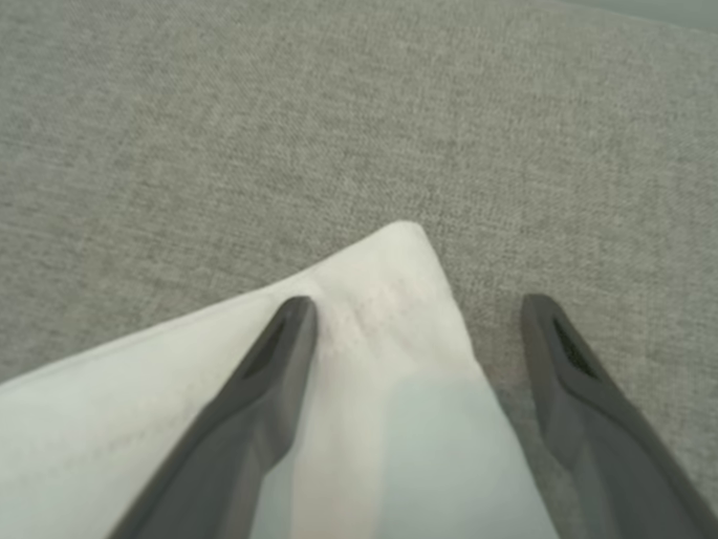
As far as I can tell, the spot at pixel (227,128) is 132 mm from the camera.
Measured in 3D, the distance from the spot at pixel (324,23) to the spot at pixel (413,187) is 57 mm.
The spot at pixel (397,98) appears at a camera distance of 133 mm.
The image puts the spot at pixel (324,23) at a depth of 144 mm.
